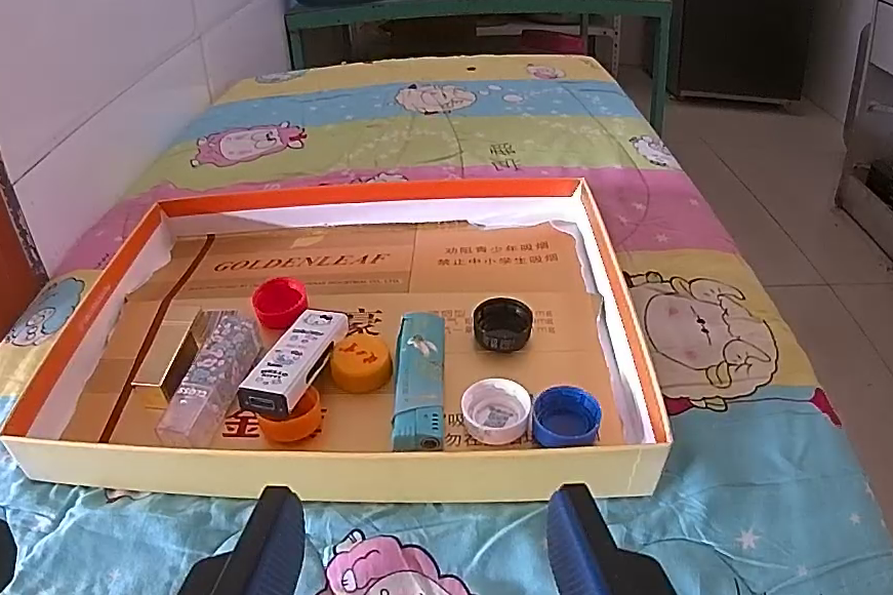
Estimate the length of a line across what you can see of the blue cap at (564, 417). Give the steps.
Actual span ≈ 3.0 cm
Opposite edges: (532, 417), (601, 417)
Apparent span = 601 - 532 = 69 px
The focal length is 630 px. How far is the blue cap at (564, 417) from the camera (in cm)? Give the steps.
Distance from the camera = focal length × actual span / apparent span = 630 × 3.0 / 69 = 27.4 cm
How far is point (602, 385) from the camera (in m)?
0.295
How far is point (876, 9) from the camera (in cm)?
110.5
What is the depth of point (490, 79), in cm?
69.4
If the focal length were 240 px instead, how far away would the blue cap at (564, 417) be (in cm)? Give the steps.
Distance from the camera = focal length × actual span / apparent span = 240 × 3.0 / 69 = 10.4 cm
